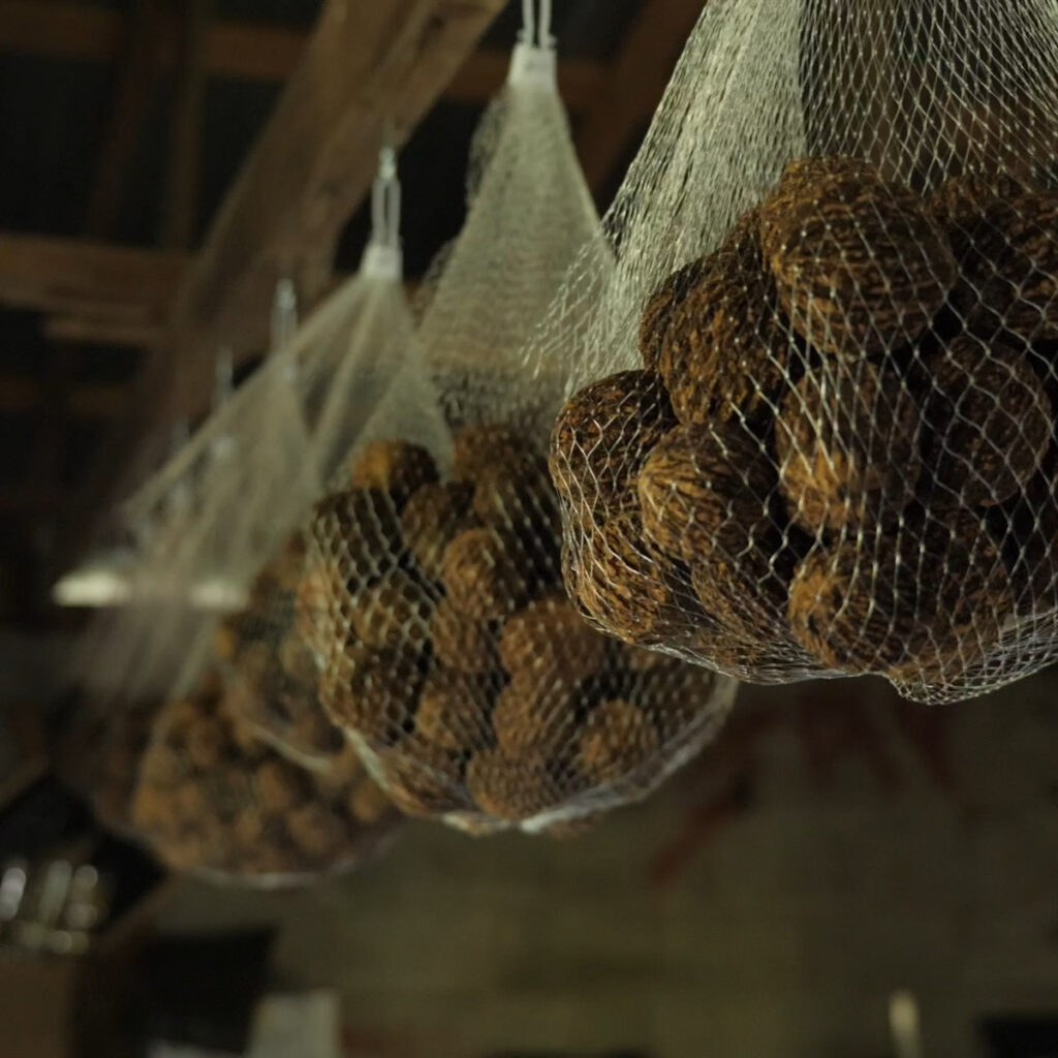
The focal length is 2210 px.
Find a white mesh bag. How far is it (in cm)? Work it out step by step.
Pixel: (490, 531)
Edges: (490, 830), (528, 4)
Span in pixels = sqrt((528 - 490)^2 + (830 - 4)^2) = 827 px
Actual span ≈ 28.7 cm
Depth = focal length * actual span / span in pixels = 2210 * 28.7 / 827 = 76.7 cm
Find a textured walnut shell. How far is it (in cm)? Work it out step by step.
Pixel: (901, 602)
Edges: (789, 613), (1009, 593)
Span in pixels = sqrt((1009 - 789)^2 + (613 - 593)^2) = 221 px
Actual span ≈ 5.5 cm
Depth = focal length * actual span / span in pixels = 2210 * 5.5 / 221 = 55.0 cm
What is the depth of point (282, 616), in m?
0.940
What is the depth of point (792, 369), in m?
0.565
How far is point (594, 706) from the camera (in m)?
0.745
